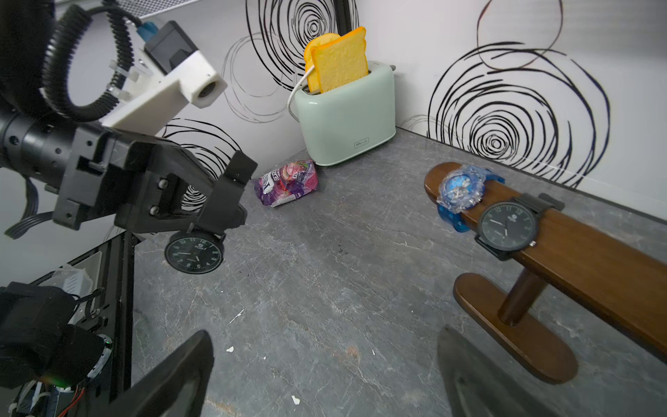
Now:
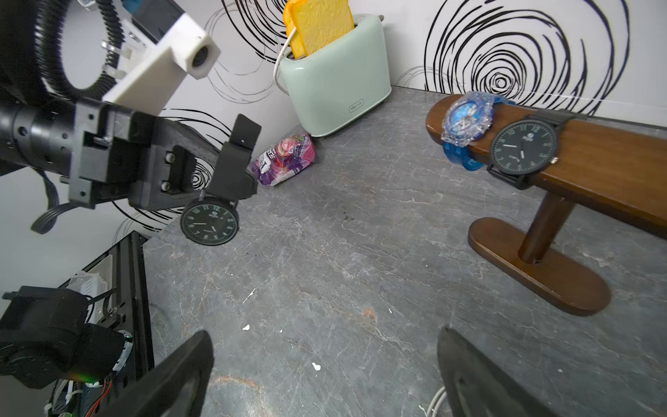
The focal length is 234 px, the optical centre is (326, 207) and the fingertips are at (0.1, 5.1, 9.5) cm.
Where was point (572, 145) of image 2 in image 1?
[549, 232]
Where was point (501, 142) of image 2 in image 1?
[488, 216]
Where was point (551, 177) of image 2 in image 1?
[529, 258]
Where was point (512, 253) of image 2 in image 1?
[492, 312]
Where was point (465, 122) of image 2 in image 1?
[459, 192]
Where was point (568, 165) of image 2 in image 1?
[544, 250]
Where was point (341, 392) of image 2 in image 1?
out of view
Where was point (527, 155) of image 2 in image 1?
[510, 234]
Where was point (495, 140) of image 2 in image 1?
[484, 213]
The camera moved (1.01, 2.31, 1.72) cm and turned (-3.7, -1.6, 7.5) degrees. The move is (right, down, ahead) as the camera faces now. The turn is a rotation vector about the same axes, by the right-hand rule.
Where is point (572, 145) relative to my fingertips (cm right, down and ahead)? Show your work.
Match in image 1: (549, 232)
Lens distortion: small, but non-square pixels can throw off triangulation
Depth by eye ≈ 15.9 cm
Right of the camera ≈ 16.8 cm
Down from the camera ≈ -3.9 cm
Offset = (right, down, depth) − fingertips = (16.8, -3.9, 15.9) − (0.1, 5.1, 9.5) = (16.7, -9.0, 6.4) cm
Between the fingers? no
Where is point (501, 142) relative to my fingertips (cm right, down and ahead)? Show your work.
Match in image 1: (488, 216)
Lens distortion: small, but non-square pixels can throw off triangulation
Depth by eye ≈ 18.3 cm
Right of the camera ≈ 13.7 cm
Down from the camera ≈ -4.8 cm
Offset = (right, down, depth) − fingertips = (13.7, -4.8, 18.3) − (0.1, 5.1, 9.5) = (13.6, -9.9, 8.8) cm
Between the fingers? no
